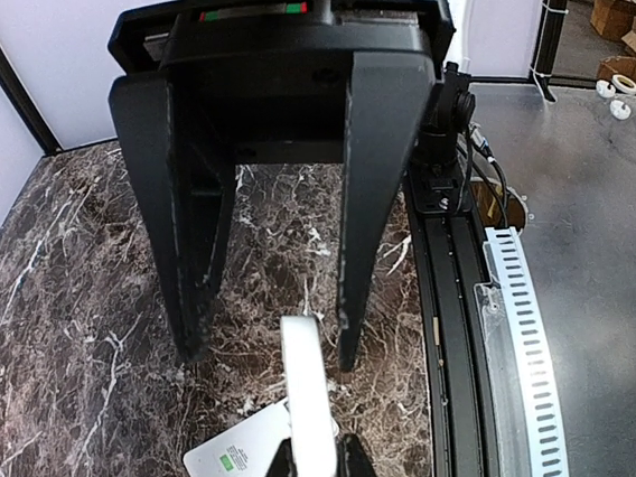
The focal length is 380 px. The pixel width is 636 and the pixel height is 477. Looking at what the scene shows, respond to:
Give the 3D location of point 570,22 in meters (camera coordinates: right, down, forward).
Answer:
(2.304, -1.974, 2.597)

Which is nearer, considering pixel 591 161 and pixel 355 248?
pixel 355 248

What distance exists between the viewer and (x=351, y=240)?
0.09 m

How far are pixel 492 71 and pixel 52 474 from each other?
0.88 meters

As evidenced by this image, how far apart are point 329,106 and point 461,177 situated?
0.37 meters

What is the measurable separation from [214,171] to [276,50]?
0.166 feet

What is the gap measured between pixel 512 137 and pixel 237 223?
411 millimetres

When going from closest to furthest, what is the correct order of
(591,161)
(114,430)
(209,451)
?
(209,451) → (114,430) → (591,161)

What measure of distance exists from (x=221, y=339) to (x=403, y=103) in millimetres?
344

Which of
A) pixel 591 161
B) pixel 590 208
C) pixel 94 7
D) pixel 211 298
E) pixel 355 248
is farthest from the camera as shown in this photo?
pixel 94 7

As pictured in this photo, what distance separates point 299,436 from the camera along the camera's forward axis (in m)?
0.08

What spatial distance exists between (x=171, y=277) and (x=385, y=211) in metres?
0.06

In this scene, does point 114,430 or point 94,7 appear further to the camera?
point 94,7

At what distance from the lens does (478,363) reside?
328 mm

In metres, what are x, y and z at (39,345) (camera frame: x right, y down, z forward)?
(-0.360, 0.136, 0.393)

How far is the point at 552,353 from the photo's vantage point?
1.046 feet

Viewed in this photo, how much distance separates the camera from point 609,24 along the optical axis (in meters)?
2.34

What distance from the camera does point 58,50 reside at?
0.56 m

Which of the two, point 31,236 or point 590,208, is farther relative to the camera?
point 31,236

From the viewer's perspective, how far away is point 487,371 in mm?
321

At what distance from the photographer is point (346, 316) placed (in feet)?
0.30

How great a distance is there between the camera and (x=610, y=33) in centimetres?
240.0

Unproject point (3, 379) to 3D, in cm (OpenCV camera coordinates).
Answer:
(-41.8, 18.5, 36.7)
